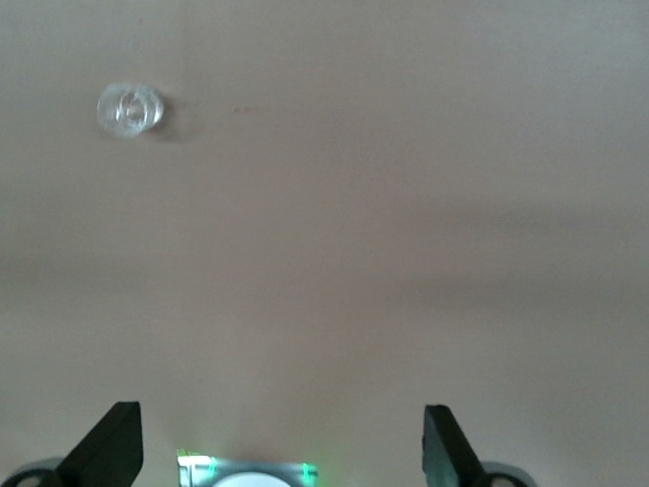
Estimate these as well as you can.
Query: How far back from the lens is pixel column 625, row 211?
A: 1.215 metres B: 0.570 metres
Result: B
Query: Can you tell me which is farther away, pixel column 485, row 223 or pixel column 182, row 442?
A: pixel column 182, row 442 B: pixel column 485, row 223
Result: A
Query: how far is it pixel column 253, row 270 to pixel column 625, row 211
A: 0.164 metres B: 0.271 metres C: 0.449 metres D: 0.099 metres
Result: C
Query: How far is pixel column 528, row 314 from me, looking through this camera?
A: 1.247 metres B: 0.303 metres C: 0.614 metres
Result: C
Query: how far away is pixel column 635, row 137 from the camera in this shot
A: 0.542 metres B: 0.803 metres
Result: A
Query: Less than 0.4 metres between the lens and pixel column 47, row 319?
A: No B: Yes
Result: A
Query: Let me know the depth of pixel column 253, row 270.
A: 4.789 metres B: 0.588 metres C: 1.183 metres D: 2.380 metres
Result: B
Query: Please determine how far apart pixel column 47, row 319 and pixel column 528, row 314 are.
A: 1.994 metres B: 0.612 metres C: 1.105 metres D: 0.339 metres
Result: B
